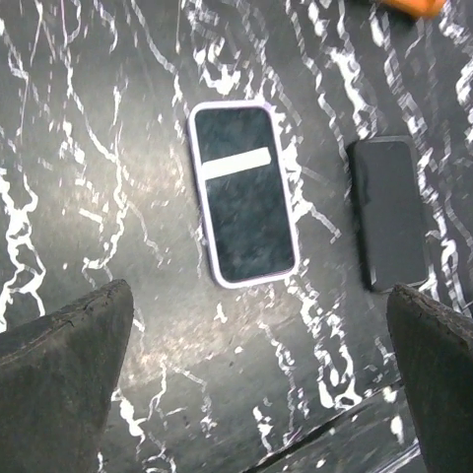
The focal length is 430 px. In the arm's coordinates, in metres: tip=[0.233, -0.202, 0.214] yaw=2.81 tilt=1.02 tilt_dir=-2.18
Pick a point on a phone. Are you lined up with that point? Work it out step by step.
Phone: pixel (239, 172)
Going straight down, the gripper lands at: (154, 281)
Error right in the image ≈ 0.065 m
Error up in the image ≈ 0.090 m
Image right, in the arm's axes = (cos(yaw), sin(yaw)) = (cos(2.81), sin(2.81)) = (-0.946, 0.326)
Image up, in the arm's axes = (-sin(yaw), cos(yaw)) = (-0.326, -0.946)
Move = error right × image right + error up × image up = 0.065 × (-0.946, 0.326) + 0.090 × (-0.326, -0.946) = (-0.091, -0.064) m
Target = tip + move = (0.233, -0.202) + (-0.091, -0.064) = (0.142, -0.266) m
Length of the move = √((-0.091)² + (-0.064)²) = 0.111 m
Lined up (within 0.02 m)? 0.111 ≥ 0.02, so no
